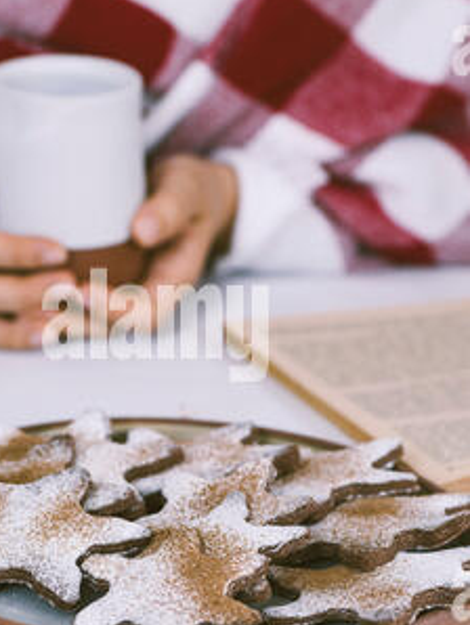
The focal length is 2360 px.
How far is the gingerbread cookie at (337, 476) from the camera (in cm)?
89.3
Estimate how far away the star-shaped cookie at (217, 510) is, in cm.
85.4
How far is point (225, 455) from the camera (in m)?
0.912
